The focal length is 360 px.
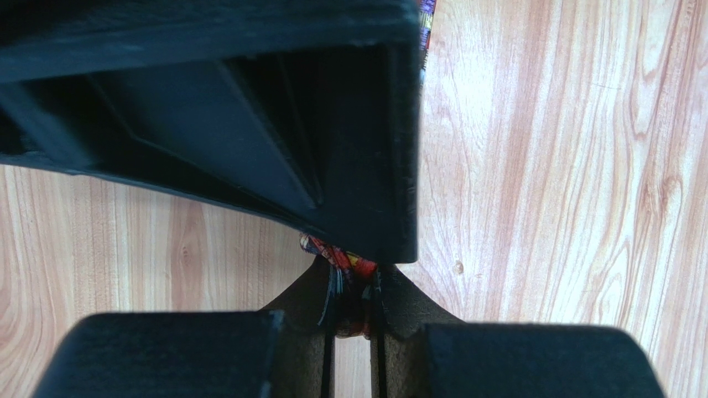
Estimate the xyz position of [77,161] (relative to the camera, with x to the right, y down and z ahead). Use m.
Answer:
(-0.051, -0.007, 0.065)

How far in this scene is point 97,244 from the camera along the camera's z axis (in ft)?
0.52

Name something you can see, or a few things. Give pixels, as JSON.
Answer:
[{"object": "fabric", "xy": [350, 263]}]

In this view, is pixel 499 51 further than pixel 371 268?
Yes

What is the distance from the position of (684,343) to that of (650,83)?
11.9cm

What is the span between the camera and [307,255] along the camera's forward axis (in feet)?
0.52

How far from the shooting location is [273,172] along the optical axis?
0.08m

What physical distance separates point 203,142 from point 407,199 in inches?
1.69

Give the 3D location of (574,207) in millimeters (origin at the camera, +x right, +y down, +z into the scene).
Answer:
(94, 2, 156)

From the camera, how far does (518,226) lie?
0.16m

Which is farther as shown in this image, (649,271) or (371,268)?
(649,271)

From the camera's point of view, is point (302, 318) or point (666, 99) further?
point (666, 99)

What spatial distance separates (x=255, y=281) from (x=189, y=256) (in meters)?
0.03

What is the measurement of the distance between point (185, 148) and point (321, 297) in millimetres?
45

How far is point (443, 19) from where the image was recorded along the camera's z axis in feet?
0.48

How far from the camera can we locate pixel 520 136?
6.00 inches

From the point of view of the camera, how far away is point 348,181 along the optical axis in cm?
7.5

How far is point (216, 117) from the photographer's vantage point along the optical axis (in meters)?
0.07
